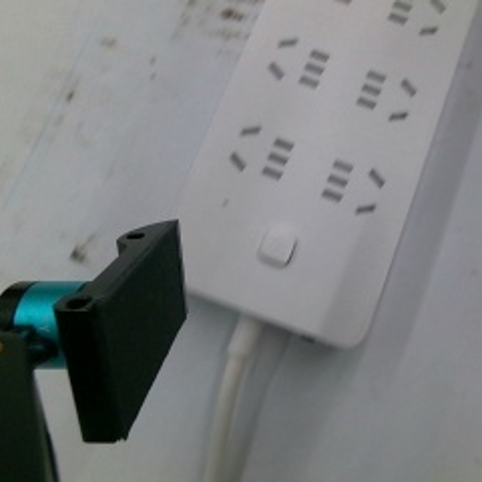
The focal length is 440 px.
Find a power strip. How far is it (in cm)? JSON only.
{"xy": [300, 187], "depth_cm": 17.1}
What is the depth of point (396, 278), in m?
0.196
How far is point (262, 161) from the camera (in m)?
0.172
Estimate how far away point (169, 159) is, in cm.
20.0
